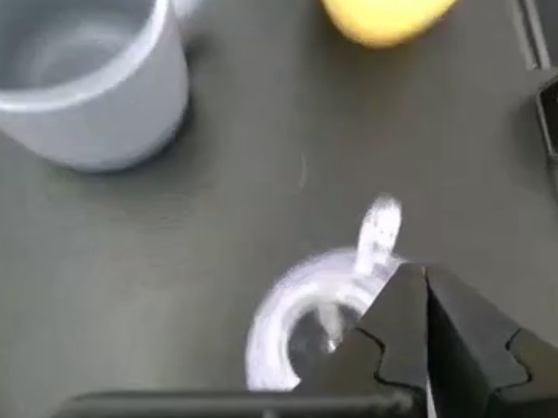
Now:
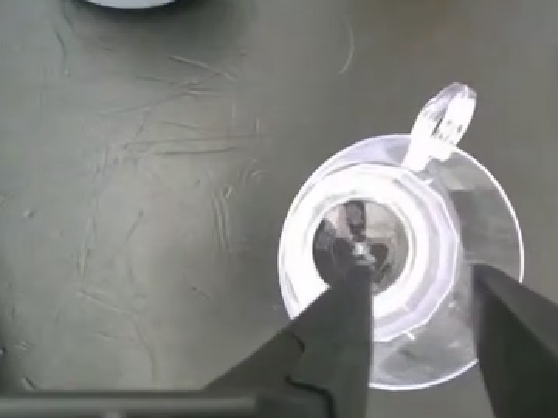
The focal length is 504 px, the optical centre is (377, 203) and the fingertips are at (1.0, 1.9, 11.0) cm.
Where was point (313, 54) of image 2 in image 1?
[270, 178]
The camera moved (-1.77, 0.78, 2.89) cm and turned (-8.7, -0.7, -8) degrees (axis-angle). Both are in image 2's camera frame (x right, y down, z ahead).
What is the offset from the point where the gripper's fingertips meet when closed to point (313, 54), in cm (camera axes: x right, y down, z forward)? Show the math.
Same point in image 1: (270, 178)
Lens distortion: small
With the camera's turn undone = (270, 178) rotated by (8.7, 0.7, 8) degrees = (284, 86)
Parallax in y = 86 − 54 = 32 px
Pixels from centre = 86 − 203 = -117 px
Depth = (focal length × move down − pixels from centre × move ahead) / parallax = (504 × 0.78 − (-117) × 2.89) / 32 = (393.12 − (-338.13)) / 32 = 731.25 / 32 = 22.9 cm
Right of the camera = (x − centre x) × depth / focal length = (313 − 377) × 22.9 / 504 = -2.9 cm
Down from the camera = (y − centre y) × depth / focal length = (54 − 203) × 22.9 / 504 = -6.8 cm
Offset = (right, down, depth) − fingertips = (-2.9, -6.8, 22.9) − (1.0, 1.9, 11.0) = (-3.9, -8.7, 11.9) cm
Would the fingertips close on that exact spot? no
